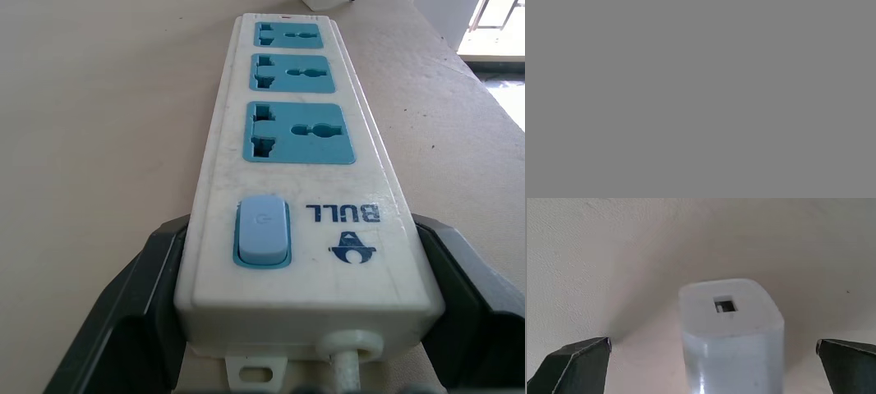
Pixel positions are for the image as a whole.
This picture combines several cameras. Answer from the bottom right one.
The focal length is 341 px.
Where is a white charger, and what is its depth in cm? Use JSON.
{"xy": [733, 384], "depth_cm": 7.9}
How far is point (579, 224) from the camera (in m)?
0.095
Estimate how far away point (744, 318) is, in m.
0.082
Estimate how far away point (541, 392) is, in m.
0.065
